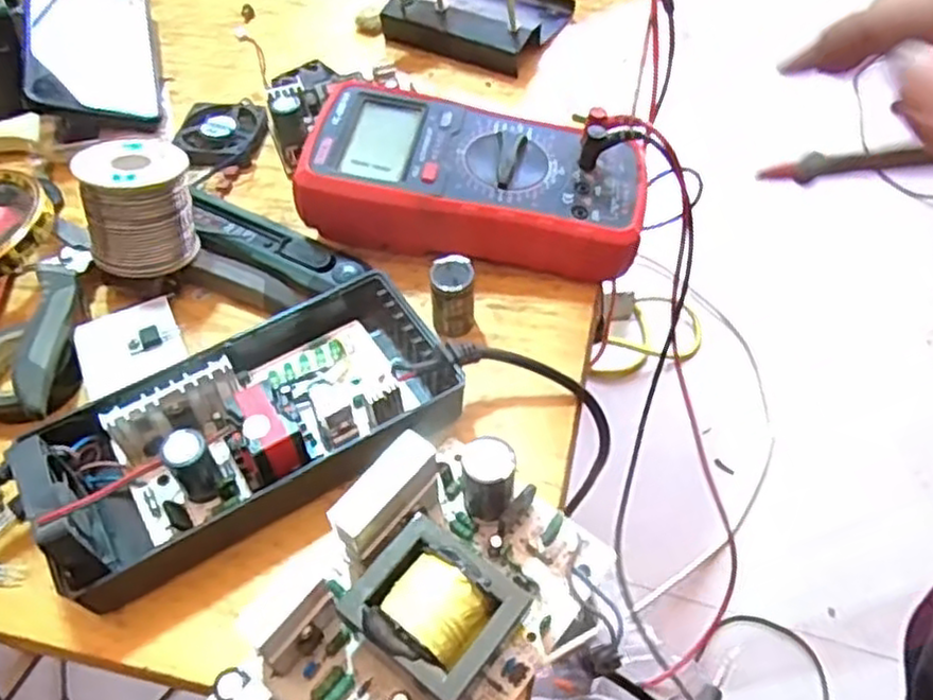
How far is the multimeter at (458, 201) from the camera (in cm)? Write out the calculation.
Edges: (302, 149), (643, 224)
Real size ≈ 19.3 cm
Size in pixels = sqrt((643 - 302)^2 + (224 - 149)^2) = 349 px
Focal length ≈ 760 px
Distance = focal length * real size / size in pixels = 760 * 19.3 / 349 = 42.0 cm
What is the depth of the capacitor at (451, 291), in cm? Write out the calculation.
Edges: (451, 254), (451, 338)
Real size ≈ 4.2 cm
Size in pixels = 338 - 254 = 84 px
Distance = focal length * real size / size in pixels = 760 * 4.2 / 84 = 38.0 cm
